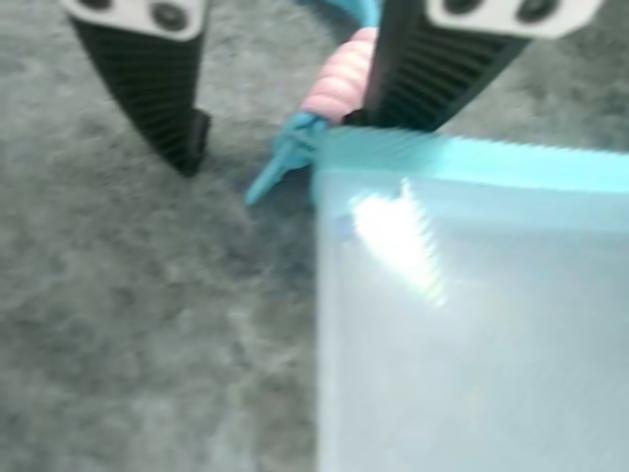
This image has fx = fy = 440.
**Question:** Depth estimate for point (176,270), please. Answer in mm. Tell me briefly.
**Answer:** Point (176,270) is at a depth of 110 millimeters.

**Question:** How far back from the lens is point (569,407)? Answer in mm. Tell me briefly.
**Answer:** Measured from the camera, point (569,407) is 102 millimeters away.

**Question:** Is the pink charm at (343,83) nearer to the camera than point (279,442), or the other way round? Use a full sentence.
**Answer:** In this photo, of point (279,442) and the pink charm at (343,83), the one closer to the camera is point (279,442).

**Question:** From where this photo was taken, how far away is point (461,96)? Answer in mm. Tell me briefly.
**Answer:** In camera coordinates, point (461,96) has a depth of 91 millimeters.

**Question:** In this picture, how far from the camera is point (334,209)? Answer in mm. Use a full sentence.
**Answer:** In this image, the depth of point (334,209) is roughly 113 millimeters.

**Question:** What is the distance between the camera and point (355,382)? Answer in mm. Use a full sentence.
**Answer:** In this image, the depth of point (355,382) is roughly 103 millimeters.

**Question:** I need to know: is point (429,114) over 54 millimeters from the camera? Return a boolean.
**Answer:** True

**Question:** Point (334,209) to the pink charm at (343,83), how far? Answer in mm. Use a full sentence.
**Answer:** In the real scene, point (334,209) and the pink charm at (343,83) are separated by 35 millimeters, point to point.

